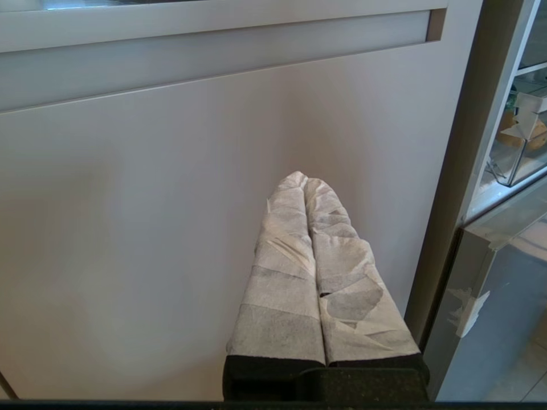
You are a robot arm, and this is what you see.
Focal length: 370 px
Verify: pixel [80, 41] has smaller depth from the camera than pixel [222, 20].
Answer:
yes
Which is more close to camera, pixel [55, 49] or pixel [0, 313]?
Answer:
pixel [55, 49]
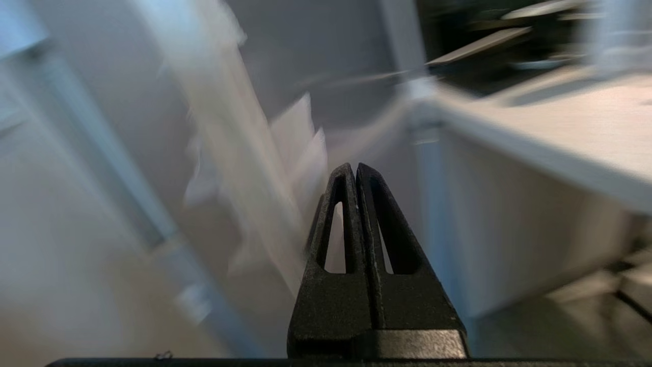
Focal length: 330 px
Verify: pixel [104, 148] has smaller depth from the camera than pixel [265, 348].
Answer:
yes
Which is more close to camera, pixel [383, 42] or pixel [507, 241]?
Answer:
pixel [383, 42]
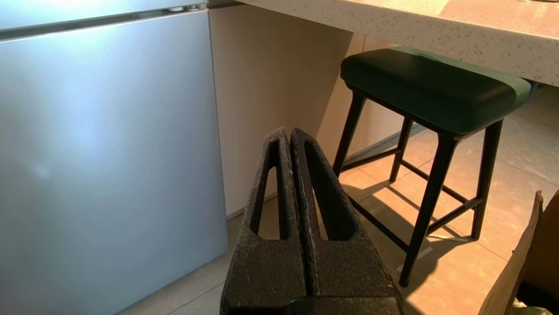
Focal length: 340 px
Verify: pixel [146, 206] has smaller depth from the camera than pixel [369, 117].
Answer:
yes
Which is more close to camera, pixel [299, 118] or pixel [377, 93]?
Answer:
pixel [377, 93]
